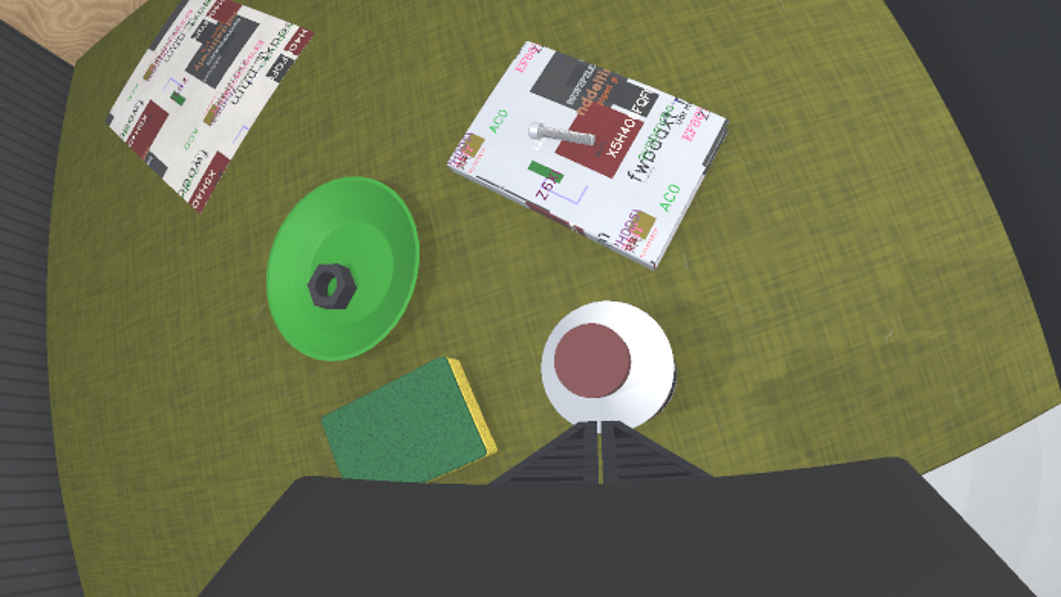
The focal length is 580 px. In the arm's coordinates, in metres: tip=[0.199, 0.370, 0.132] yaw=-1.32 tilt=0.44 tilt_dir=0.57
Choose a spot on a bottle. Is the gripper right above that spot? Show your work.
Bottle: pixel (607, 365)
Going straight down, the gripper lands at: (643, 416)
Gap right in the image ~ -0.010 m
Gap up in the image ~ 0.022 m
Image right, in the arm's axes = (cos(yaw), sin(yaw)) = (cos(-1.32), sin(-1.32)) = (0.248, -0.969)
Image up, in the arm's axes = (-sin(yaw), cos(yaw)) = (0.969, 0.248)
Move = gap right * image right + gap up * image up = -0.010 * (0.248, -0.969) + 0.022 * (0.969, 0.248) = (0.019, 0.015) m
Goal = tip + move = (0.199, 0.370) + (0.019, 0.015) = (0.218, 0.385) m
Distance to move = sqrt(0.019**2 + 0.015**2) = 0.024 m
Lined up (within 0.02 m)? 0.024 >= 0.02, so no
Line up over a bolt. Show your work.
Bolt: pixel (559, 133)
Going straight down, the gripper lands at: (643, 416)
Gap right in the image ~ -0.054 m
Gap up in the image ~ 0.189 m
Image right, in the arm's axes = (cos(yaw), sin(yaw)) = (cos(-1.32), sin(-1.32)) = (0.248, -0.969)
Image up, in the arm's axes = (-sin(yaw), cos(yaw)) = (0.969, 0.248)
Move = gap right * image right + gap up * image up = -0.054 * (0.248, -0.969) + 0.189 * (0.969, 0.248) = (0.170, 0.099) m
Goal = tip + move = (0.199, 0.370) + (0.170, 0.099) = (0.369, 0.469) m
Distance to move = sqrt(0.170**2 + 0.099**2) = 0.197 m
Lined up before moving (within 0.02 m)? 0.197 >= 0.02, so no
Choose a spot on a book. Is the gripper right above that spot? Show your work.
Book: pixel (599, 179)
Going straight down, the gripper lands at: (643, 416)
Gap right in the image ~ -0.028 m
Gap up in the image ~ 0.156 m
Image right, in the arm's axes = (cos(yaw), sin(yaw)) = (cos(-1.32), sin(-1.32)) = (0.248, -0.969)
Image up, in the arm's axes = (-sin(yaw), cos(yaw)) = (0.969, 0.248)
Move = gap right * image right + gap up * image up = -0.028 * (0.248, -0.969) + 0.156 * (0.969, 0.248) = (0.144, 0.066) m
Goal = tip + move = (0.199, 0.370) + (0.144, 0.066) = (0.343, 0.436) m
Distance to move = sqrt(0.144**2 + 0.066**2) = 0.158 m
Lined up (within 0.02 m)? 0.158 >= 0.02, so no
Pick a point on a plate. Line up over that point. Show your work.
Plate: pixel (355, 242)
Going straight down, the gripper lands at: (643, 416)
Gap right in the image ~ -0.223 m
Gap up in the image ~ 0.132 m
Image right, in the arm's axes = (cos(yaw), sin(yaw)) = (cos(-1.32), sin(-1.32)) = (0.248, -0.969)
Image up, in the arm's axes = (-sin(yaw), cos(yaw)) = (0.969, 0.248)
Move = gap right * image right + gap up * image up = -0.223 * (0.248, -0.969) + 0.132 * (0.969, 0.248) = (0.073, 0.249) m
Goal = tip + move = (0.199, 0.370) + (0.073, 0.249) = (0.272, 0.619) m
Distance to move = sqrt(0.073**2 + 0.249**2) = 0.259 m
Lined up before moving (within 0.02 m)? 0.259 >= 0.02, so no
